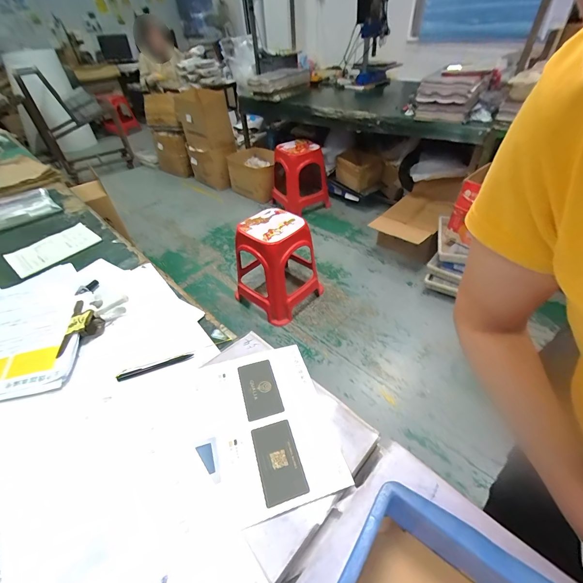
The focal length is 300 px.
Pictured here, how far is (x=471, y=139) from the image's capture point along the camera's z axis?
1523mm

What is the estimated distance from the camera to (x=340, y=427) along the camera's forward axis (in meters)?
0.389

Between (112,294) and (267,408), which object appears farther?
(112,294)

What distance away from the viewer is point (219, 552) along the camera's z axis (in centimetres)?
29.8

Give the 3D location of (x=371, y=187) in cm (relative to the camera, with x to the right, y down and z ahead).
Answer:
(58.4, -76.1, 217.6)

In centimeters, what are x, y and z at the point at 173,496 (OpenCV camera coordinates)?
(-13.3, 22.9, 33.4)

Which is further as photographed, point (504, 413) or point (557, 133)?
point (504, 413)

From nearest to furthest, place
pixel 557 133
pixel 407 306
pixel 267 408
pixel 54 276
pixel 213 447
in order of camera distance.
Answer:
pixel 557 133 → pixel 213 447 → pixel 267 408 → pixel 54 276 → pixel 407 306

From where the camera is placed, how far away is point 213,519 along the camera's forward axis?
0.317 meters

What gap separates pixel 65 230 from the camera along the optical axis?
0.900 m

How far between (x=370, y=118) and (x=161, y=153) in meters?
1.623

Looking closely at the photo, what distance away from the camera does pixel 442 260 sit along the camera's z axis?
1617 mm

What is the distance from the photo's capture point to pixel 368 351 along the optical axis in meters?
1.477

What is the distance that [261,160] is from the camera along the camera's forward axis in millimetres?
2419

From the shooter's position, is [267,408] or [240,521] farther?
[267,408]

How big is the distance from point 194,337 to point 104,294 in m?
0.262

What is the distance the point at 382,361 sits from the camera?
1427 mm

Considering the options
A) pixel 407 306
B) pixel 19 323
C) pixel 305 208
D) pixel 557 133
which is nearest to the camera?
pixel 557 133

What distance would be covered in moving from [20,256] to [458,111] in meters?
1.974

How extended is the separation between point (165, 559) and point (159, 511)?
0.044m

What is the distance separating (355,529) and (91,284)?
0.738 m

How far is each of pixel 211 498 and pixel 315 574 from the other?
127 mm

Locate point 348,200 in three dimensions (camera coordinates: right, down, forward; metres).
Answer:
(0.461, -0.733, 2.398)
